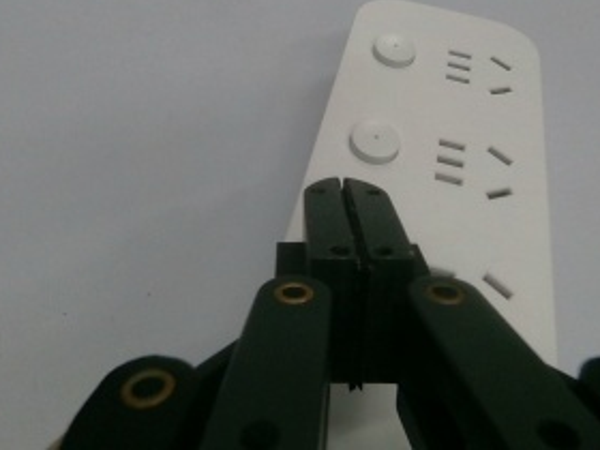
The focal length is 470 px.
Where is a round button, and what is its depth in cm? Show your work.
Position in the image: (373, 136)
Endpoints: (350, 142), (399, 142)
Apparent size = 399 - 350 = 49 px
True size: about 1.4 cm
Depth = focal length * true size / apparent size = 470 * 1.4 / 49 = 13.4 cm
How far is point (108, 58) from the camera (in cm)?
18.8
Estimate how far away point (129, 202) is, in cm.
15.2
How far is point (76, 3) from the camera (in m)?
0.207
